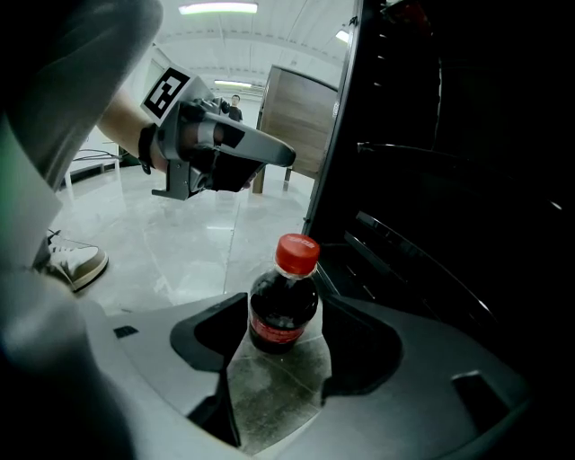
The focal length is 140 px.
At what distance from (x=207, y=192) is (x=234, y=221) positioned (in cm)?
38.6

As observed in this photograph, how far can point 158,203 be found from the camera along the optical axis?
1.531 feet

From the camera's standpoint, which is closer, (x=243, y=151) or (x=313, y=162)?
(x=243, y=151)

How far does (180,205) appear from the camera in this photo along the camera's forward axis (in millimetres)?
488

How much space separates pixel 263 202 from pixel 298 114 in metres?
0.56

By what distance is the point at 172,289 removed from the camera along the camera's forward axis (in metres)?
0.19

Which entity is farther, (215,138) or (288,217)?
(288,217)

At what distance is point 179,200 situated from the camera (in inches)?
20.65

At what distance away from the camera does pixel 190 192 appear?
142 mm

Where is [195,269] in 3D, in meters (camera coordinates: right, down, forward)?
(-0.181, 0.086, 0.240)

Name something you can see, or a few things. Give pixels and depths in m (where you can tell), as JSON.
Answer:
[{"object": "red cap", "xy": [296, 254], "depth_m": 0.090}, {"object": "grey marble floor", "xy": [181, 238], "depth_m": 0.313}, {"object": "pale shoe", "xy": [76, 261]}, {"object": "soda bottle", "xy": [280, 317], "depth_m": 0.088}, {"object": "open black fridge", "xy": [449, 181]}]

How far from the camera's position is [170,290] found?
0.602 feet

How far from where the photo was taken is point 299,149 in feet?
2.51

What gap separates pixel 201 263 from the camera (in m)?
0.26

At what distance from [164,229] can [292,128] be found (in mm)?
792

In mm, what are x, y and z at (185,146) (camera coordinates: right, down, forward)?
(-93, -76, 100)

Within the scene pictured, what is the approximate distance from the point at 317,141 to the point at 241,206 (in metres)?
0.62

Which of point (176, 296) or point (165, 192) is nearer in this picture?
point (165, 192)
